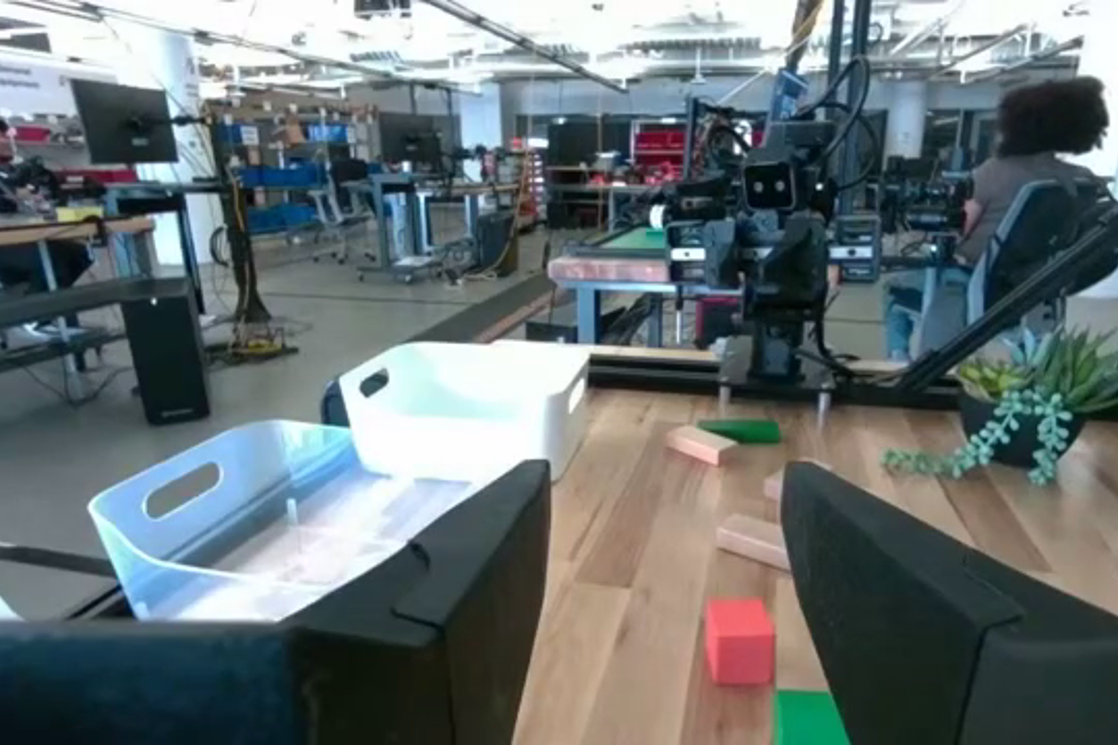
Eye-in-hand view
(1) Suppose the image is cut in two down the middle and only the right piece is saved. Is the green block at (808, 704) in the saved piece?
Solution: yes
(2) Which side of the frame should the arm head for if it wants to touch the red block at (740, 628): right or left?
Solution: right
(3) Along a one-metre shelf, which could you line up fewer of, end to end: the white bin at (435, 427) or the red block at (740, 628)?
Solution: the white bin
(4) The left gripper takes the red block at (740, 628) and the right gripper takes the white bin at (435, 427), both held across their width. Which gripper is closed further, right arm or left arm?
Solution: left arm
